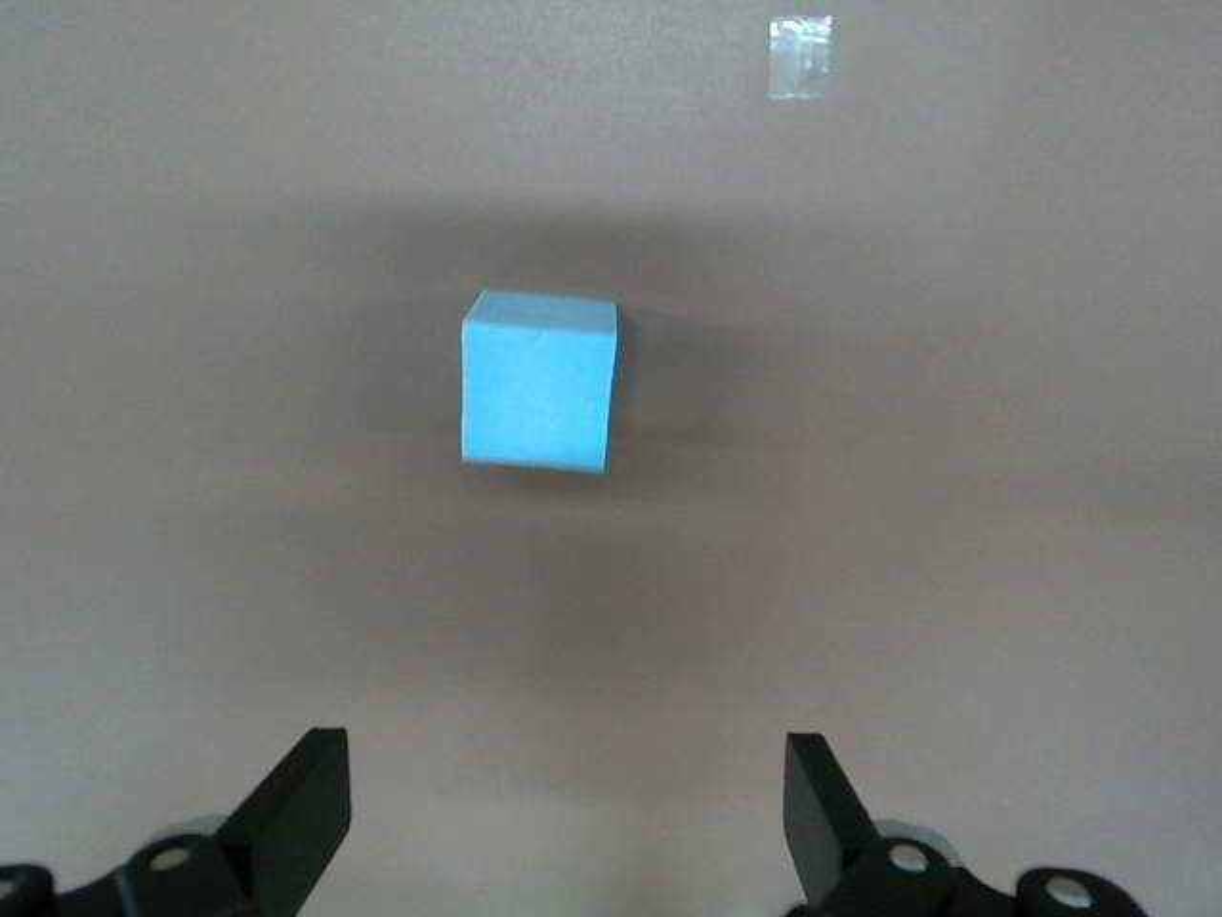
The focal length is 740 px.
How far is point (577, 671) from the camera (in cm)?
44.1
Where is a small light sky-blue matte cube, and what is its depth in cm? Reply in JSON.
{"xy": [537, 352], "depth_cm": 30.5}
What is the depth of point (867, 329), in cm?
35.4
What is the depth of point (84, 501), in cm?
38.8
